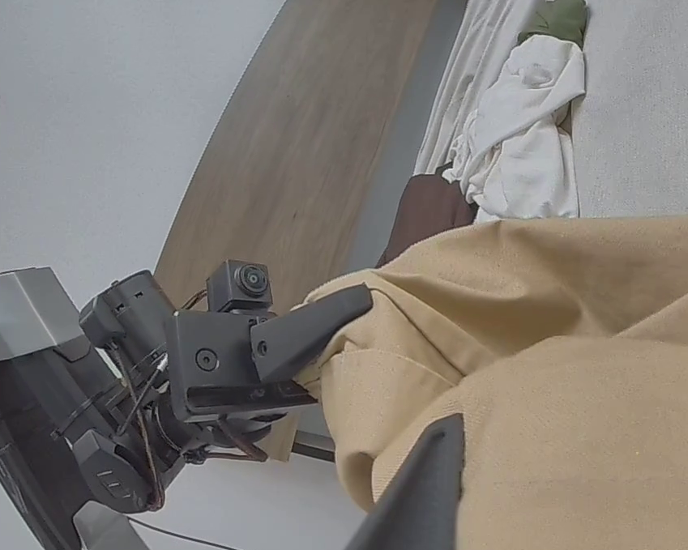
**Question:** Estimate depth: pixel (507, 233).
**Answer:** roughly 193 millimeters

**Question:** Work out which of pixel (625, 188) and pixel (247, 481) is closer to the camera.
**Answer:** pixel (625, 188)

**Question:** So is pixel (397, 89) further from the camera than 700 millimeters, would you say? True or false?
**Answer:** true

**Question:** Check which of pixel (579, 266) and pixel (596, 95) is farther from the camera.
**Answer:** pixel (596, 95)

